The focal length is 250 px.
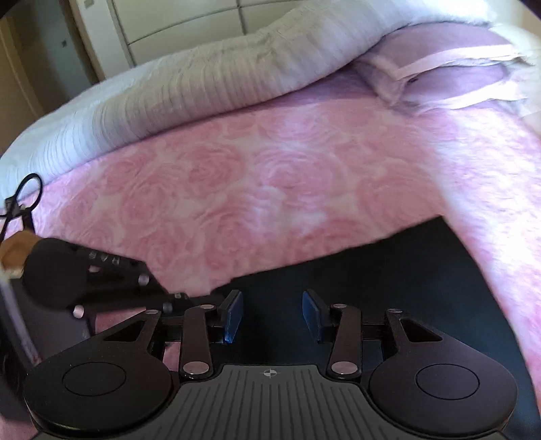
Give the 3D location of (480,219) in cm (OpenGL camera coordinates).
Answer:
(25.8, 1.7, -21.8)

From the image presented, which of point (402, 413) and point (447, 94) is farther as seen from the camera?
point (447, 94)

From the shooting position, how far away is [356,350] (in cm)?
6.3

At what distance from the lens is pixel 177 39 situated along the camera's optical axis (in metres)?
1.29

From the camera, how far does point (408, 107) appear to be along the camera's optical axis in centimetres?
36.7

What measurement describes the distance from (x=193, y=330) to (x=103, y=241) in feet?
1.02

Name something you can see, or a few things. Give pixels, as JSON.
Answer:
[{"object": "pink blanket", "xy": [254, 186]}]

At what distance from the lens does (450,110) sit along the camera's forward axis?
1.150 ft

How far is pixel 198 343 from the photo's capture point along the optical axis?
6.8cm

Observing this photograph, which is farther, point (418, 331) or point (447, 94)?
point (447, 94)

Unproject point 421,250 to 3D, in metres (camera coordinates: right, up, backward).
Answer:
(0.152, -0.017, -0.212)

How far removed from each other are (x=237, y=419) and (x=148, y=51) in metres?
2.05

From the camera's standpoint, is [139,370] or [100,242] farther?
[100,242]

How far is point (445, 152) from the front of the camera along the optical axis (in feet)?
0.96

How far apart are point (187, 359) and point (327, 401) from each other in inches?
1.49

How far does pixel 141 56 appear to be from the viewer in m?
1.31

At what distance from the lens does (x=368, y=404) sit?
0.04 metres

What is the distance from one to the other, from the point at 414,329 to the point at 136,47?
2.08 metres
